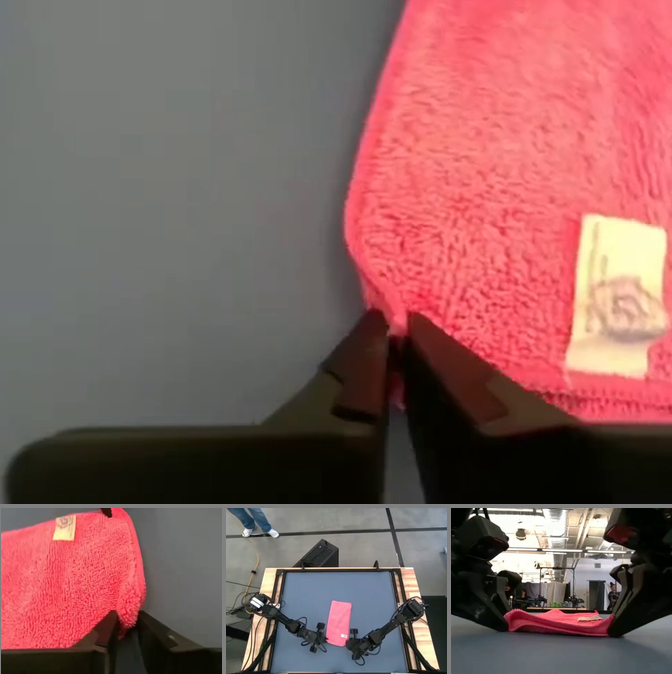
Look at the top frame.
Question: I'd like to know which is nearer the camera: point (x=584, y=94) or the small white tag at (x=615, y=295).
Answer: The small white tag at (x=615, y=295).

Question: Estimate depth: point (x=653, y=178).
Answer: 5.6 in.

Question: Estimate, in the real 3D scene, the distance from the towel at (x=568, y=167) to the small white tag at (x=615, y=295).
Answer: 1.6 in.

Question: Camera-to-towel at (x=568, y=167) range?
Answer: 5.5 in.

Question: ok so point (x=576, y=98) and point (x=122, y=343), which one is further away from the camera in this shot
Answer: Point (x=576, y=98).

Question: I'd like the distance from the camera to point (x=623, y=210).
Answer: 5.4 in.

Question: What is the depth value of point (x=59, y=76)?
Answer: 5.0 in.

